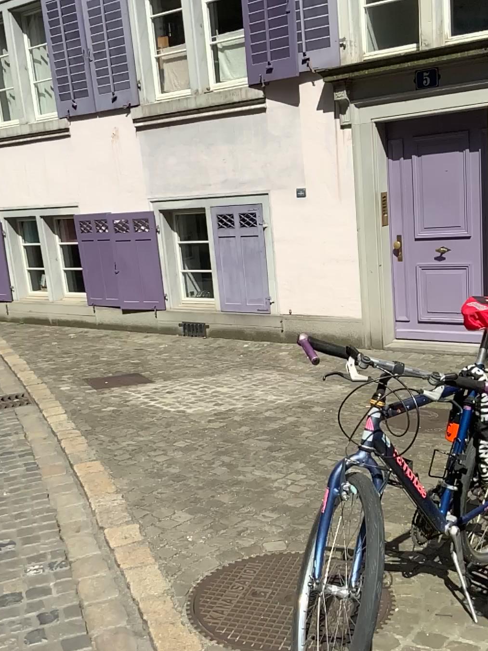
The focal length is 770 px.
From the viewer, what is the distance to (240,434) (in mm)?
4597

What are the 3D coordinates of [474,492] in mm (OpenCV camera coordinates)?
(758, 548, 2505)

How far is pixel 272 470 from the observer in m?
3.97

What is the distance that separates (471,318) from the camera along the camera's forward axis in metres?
2.61

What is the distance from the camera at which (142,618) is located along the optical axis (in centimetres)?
264

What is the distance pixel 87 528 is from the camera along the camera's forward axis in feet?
11.5

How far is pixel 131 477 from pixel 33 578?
41.3 inches

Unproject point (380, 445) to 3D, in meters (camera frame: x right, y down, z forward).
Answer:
(0.39, 0.34, 2.16)

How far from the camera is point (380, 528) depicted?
7.16 ft

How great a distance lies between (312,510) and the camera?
3.46 m

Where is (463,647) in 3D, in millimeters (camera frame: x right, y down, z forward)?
(672, 984, 2309)

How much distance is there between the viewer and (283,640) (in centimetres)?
235

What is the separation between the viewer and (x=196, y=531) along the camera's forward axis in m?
3.30
